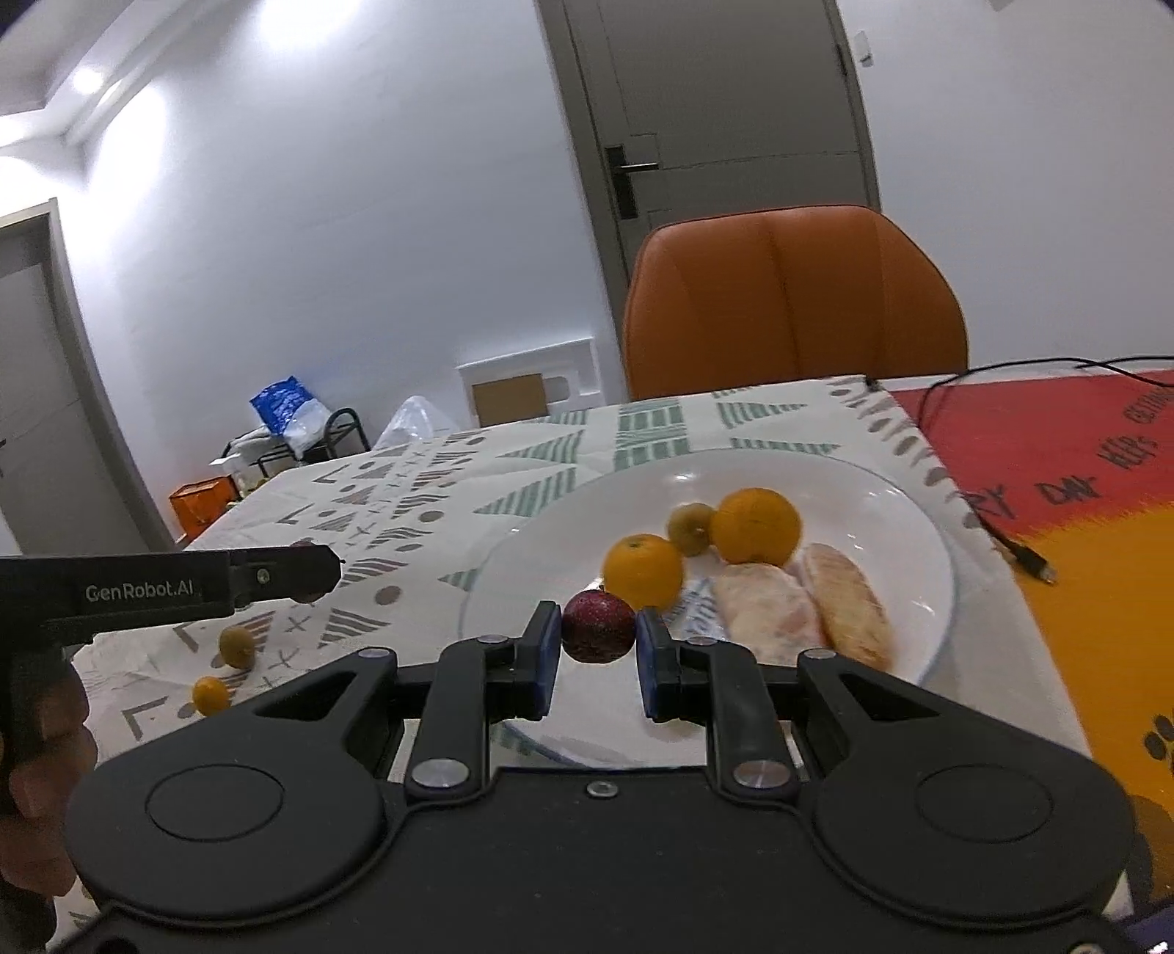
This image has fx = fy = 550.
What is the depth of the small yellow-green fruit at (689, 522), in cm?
28.0
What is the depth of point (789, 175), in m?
1.377
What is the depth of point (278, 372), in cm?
187.4
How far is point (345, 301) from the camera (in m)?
1.719
